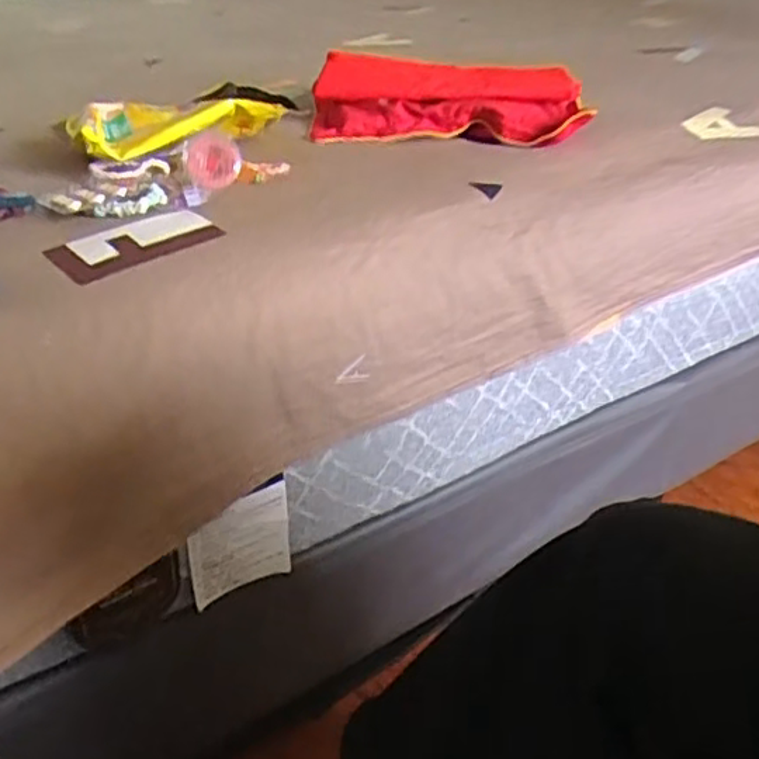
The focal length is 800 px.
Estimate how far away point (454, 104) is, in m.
0.764
